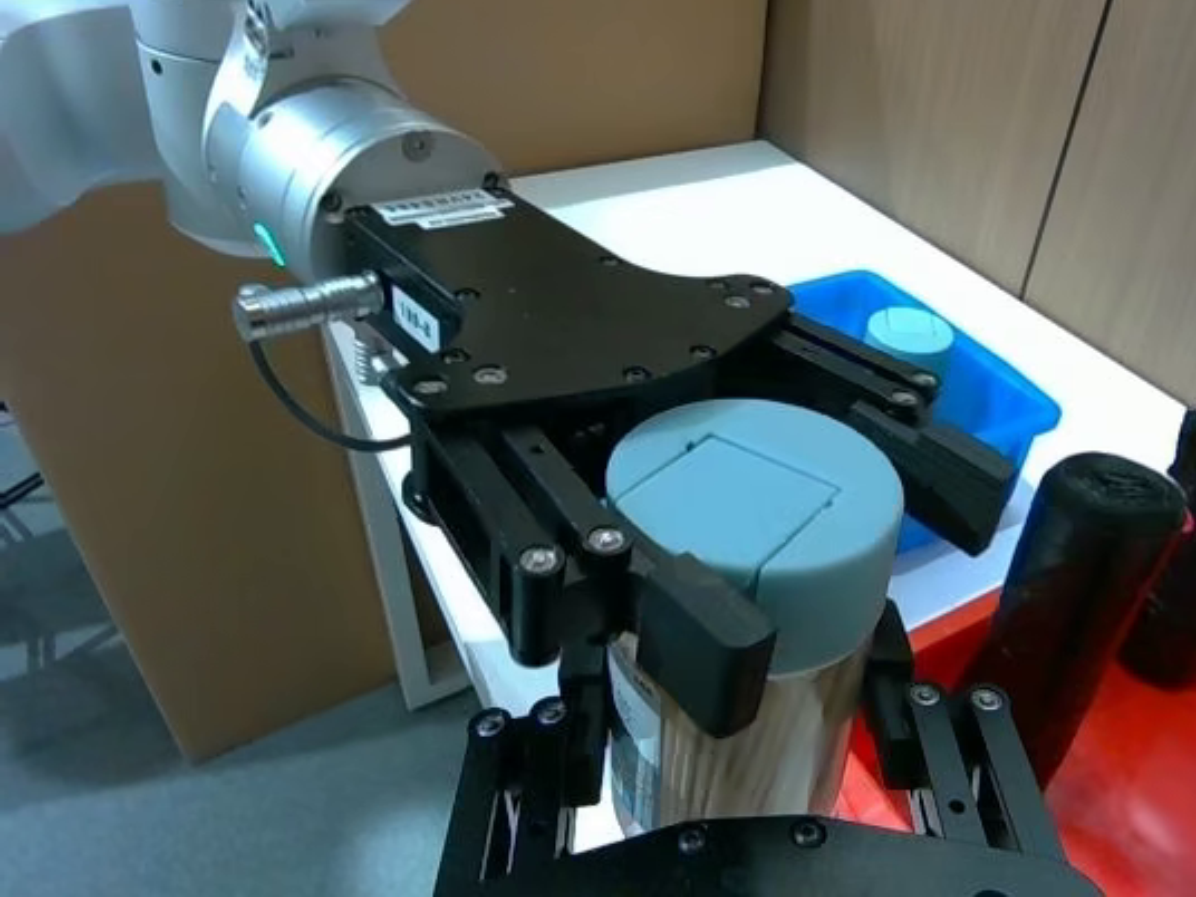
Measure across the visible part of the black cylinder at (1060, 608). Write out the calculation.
True size ≈ 4.2 cm
Edge pixels: (1007, 581), (1122, 641)
Size in the image = √((1122 − 1007)² + (641 − 581)²) = 130 px
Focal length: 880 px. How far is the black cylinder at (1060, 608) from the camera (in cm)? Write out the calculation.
Distance = focal length × true size ÷ size in the image = 880 × 4.2 ÷ 130 = 28.4 cm
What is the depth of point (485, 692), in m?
0.39
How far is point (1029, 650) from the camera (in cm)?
30.6
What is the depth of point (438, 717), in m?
1.05
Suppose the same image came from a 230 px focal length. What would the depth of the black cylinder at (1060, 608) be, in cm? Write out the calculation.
Distance = focal length × true size ÷ size in the image = 230 × 4.2 ÷ 130 = 7.4 cm
